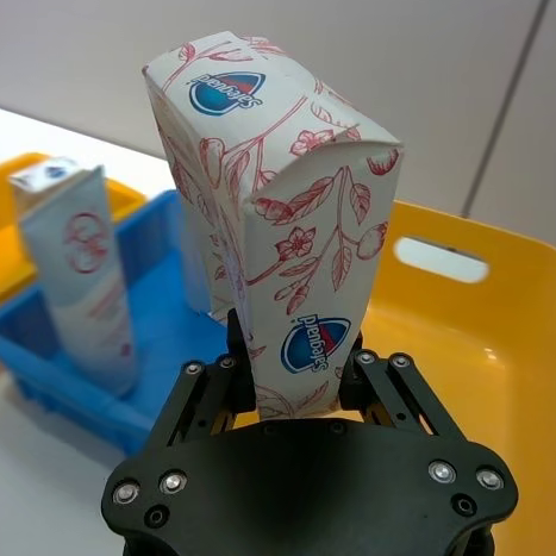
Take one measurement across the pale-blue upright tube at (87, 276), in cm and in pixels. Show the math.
Real span ≈ 5.6 cm
Edge pixels: (41, 286), (123, 270)
Span in the image = √((123 - 41)² + (286 - 270)²) = 84 px
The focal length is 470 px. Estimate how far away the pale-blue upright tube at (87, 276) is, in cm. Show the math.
Distance = focal length × real span / span in the image = 470 × 5.6 / 84 = 31.3 cm
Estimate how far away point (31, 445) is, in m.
0.324
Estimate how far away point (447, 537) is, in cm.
9.1
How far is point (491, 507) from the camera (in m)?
0.097
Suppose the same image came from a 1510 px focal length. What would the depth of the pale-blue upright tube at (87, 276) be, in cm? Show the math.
Distance = focal length × real span / span in the image = 1510 × 5.6 / 84 = 100.7 cm
